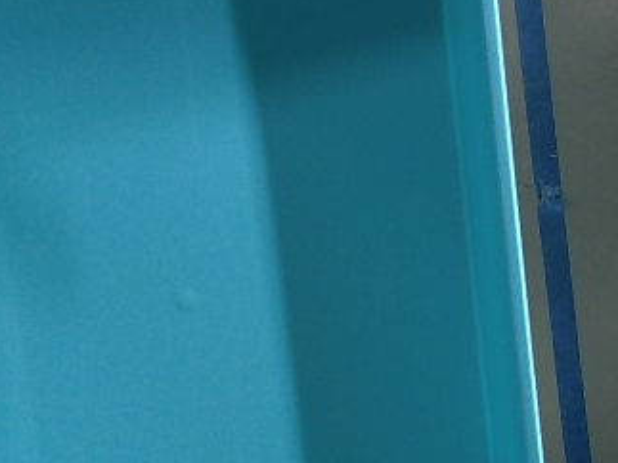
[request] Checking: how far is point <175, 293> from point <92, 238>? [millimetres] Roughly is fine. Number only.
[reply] 38
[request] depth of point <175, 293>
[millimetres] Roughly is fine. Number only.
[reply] 351
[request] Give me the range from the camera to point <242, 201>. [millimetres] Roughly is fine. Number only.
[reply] 345
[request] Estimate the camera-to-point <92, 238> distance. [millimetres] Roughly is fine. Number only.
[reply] 354
